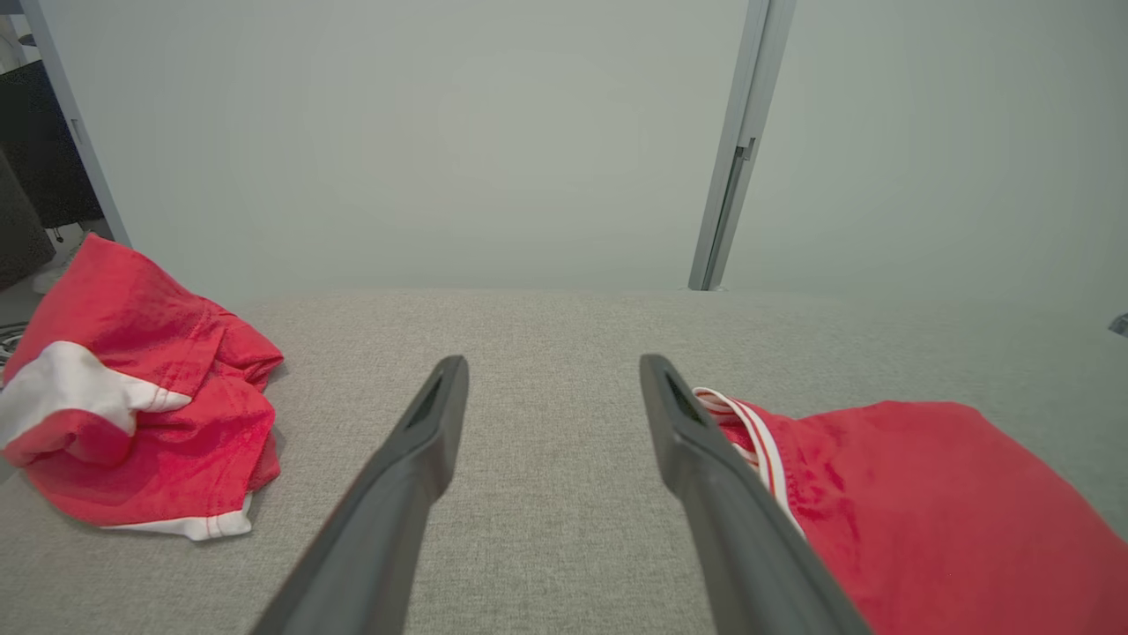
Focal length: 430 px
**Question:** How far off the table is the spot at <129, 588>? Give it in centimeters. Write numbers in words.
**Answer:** zero centimetres

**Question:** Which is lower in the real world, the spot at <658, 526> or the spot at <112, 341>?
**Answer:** the spot at <658, 526>

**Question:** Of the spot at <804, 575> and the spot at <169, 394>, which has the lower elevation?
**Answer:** the spot at <169, 394>

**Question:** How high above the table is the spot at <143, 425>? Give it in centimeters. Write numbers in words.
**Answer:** three centimetres

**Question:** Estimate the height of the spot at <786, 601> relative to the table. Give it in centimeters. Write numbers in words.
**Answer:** fourteen centimetres

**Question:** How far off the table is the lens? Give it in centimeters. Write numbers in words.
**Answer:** twenty centimetres

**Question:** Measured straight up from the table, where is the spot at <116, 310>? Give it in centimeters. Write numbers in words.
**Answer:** nine centimetres

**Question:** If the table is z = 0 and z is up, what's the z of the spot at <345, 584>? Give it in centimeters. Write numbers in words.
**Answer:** fourteen centimetres

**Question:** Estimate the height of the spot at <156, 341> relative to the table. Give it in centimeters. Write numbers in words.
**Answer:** six centimetres

